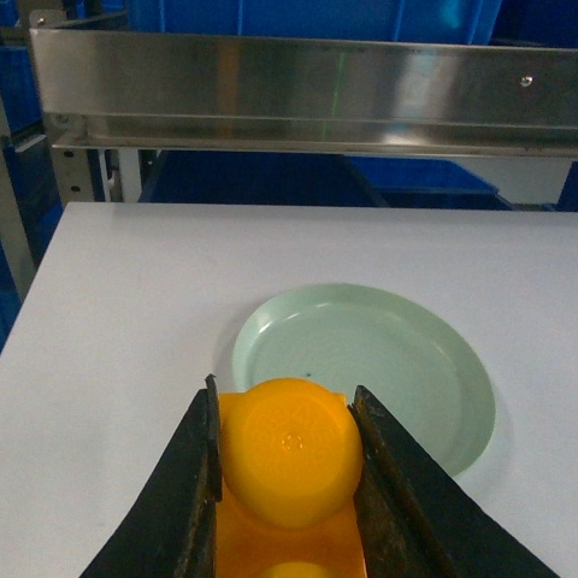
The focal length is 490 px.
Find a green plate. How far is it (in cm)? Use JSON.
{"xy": [340, 336], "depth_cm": 39.9}
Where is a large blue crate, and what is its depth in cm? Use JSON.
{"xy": [407, 21], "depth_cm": 42.1}
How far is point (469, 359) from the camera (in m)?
0.380
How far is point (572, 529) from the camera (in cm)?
28.9
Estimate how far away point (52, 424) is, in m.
0.332
